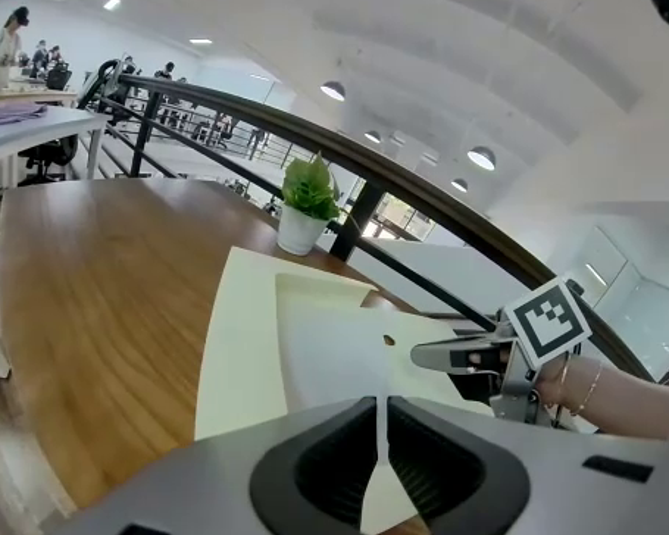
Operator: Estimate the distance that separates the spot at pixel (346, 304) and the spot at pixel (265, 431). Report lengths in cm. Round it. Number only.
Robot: 33
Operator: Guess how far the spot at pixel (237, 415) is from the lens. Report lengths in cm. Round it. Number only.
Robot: 12
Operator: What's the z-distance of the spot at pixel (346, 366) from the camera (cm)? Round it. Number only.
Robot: 27
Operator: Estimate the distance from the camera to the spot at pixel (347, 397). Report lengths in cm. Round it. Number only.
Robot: 23
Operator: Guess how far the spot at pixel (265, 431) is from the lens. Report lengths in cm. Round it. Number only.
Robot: 7
